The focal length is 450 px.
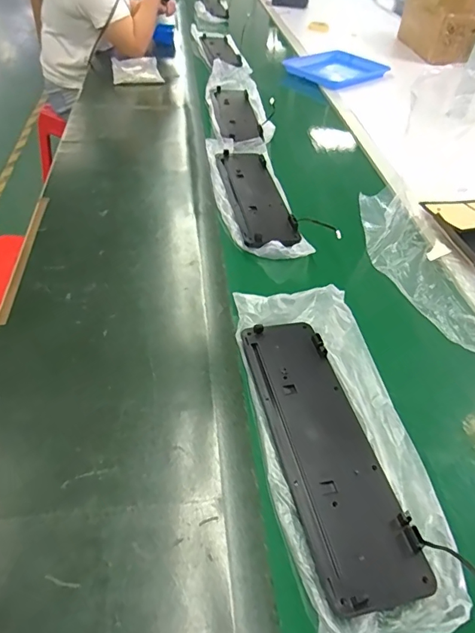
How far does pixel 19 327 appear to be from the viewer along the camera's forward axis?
24.82 inches

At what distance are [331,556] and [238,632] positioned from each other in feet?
0.356

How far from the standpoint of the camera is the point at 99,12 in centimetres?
133.0

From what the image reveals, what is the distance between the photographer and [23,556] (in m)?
0.427

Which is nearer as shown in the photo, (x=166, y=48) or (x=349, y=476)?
(x=349, y=476)

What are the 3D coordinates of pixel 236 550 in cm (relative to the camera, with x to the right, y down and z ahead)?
(-0.1, 23.2, 44.7)

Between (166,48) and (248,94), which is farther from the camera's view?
(166,48)

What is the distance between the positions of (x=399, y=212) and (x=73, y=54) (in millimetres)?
1199

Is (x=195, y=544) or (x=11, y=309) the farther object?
(x=11, y=309)

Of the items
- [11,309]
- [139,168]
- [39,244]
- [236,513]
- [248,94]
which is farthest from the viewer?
[248,94]

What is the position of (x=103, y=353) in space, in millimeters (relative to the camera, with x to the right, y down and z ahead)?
(-180, 49, 603)

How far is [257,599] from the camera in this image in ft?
1.368

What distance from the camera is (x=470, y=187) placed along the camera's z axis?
3.211 ft

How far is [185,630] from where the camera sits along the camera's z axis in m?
0.392

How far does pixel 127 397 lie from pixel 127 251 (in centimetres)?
29.2

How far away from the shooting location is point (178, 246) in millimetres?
777

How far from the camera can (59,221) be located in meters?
0.816

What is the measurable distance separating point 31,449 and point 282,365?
320mm

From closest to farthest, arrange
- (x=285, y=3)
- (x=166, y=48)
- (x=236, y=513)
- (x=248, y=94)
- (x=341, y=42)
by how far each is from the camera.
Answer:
1. (x=236, y=513)
2. (x=248, y=94)
3. (x=166, y=48)
4. (x=341, y=42)
5. (x=285, y=3)

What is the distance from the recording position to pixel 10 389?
55.9 centimetres

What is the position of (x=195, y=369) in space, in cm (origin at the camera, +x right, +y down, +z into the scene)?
(-5.6, 7.1, 60.2)

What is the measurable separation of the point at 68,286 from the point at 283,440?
40.0 centimetres

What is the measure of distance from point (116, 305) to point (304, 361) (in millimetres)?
286
